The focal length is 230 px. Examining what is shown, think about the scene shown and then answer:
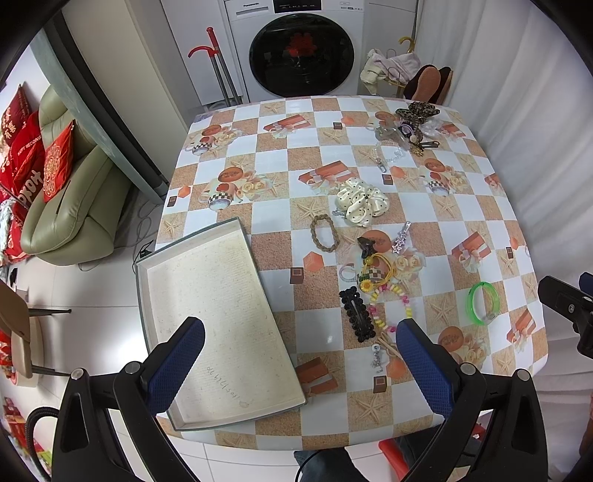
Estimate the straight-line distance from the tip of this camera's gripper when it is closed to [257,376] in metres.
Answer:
0.219

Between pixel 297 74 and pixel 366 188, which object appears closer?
pixel 366 188

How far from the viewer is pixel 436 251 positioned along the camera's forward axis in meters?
0.342

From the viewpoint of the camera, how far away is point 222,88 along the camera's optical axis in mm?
737

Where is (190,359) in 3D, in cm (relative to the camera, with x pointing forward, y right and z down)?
(9.0, -5.0, 4.9)

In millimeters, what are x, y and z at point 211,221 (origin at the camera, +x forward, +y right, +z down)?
(392, -159, -58)

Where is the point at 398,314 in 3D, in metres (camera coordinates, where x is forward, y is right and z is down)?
(0.311, 0.149, 0.092)

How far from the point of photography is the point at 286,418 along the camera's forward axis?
0.264 meters

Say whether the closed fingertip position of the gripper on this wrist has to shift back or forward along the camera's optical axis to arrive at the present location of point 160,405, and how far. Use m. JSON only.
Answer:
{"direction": "back", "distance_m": 0.071}

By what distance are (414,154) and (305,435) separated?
561mm

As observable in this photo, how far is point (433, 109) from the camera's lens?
40.5cm

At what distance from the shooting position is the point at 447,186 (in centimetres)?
38.8

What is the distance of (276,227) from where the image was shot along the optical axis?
378 millimetres

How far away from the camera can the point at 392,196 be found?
38.5 cm

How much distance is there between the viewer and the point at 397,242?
13.67 inches

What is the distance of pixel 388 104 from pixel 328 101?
6.51 inches

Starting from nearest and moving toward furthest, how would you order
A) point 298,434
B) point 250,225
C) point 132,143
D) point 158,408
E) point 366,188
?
point 158,408, point 298,434, point 366,188, point 250,225, point 132,143

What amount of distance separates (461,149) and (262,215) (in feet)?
1.699

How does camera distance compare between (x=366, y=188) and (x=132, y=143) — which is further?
(x=132, y=143)

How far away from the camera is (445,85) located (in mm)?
608

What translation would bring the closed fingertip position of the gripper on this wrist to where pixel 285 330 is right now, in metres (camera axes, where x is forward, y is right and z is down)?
(0.186, -0.019, 0.076)

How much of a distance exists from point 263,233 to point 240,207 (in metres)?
0.071

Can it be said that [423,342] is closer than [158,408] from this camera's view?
No

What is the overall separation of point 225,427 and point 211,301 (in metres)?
0.202

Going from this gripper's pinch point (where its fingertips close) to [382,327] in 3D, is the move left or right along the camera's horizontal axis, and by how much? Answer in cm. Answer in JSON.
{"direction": "right", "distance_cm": 12.2}

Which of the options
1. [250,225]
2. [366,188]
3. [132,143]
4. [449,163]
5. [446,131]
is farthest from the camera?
[132,143]

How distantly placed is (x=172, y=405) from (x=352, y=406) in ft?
0.897
